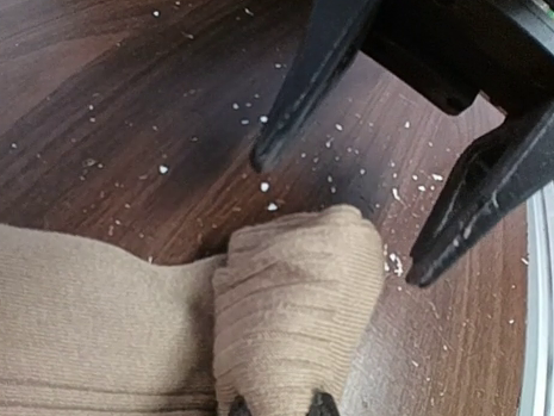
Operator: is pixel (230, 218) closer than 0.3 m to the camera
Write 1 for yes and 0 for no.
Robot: 1
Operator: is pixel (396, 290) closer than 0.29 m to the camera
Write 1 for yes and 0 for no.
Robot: 1
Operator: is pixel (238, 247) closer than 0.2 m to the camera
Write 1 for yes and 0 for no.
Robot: 1
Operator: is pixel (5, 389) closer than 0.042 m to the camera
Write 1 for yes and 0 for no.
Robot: 0
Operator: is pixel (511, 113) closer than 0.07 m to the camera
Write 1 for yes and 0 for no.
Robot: 0
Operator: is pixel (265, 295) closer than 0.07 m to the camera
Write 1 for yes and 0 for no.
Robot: 0
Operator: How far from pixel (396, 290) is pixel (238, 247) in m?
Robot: 0.084 m
